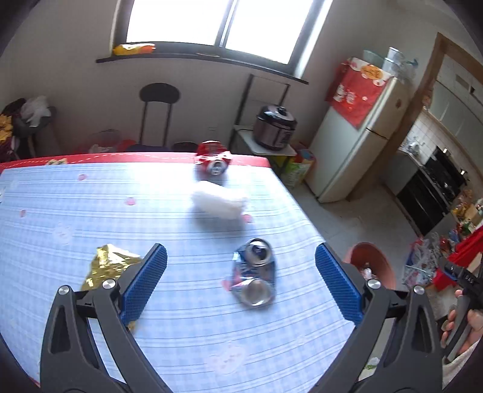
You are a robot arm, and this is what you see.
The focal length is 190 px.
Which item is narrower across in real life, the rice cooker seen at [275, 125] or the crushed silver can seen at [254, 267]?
crushed silver can
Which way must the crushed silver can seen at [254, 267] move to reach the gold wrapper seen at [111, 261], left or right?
left
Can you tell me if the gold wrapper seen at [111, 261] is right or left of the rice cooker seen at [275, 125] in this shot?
left
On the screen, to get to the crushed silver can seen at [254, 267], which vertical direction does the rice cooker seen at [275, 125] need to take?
down
